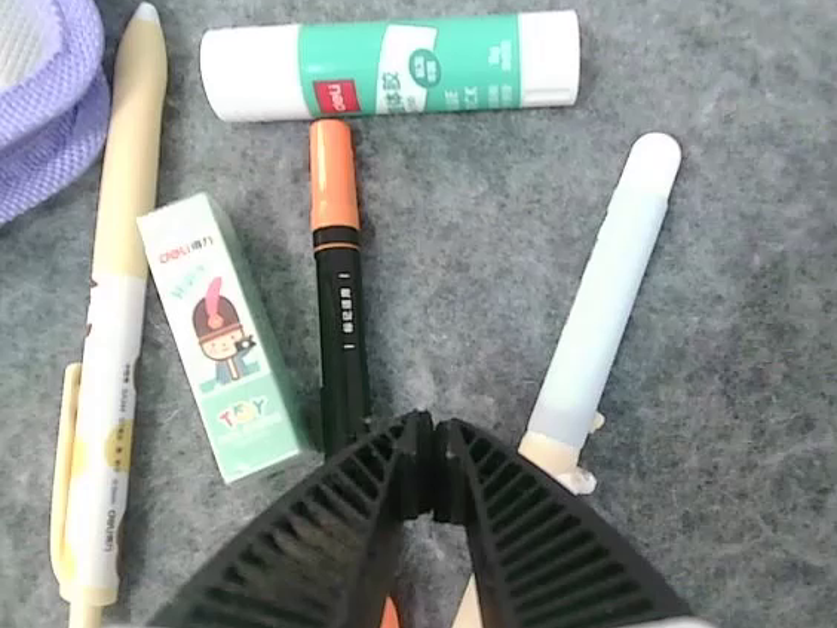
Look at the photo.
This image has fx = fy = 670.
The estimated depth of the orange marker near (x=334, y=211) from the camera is 15cm.
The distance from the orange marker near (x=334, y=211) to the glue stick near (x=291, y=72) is 3cm.
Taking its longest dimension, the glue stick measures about 8cm.
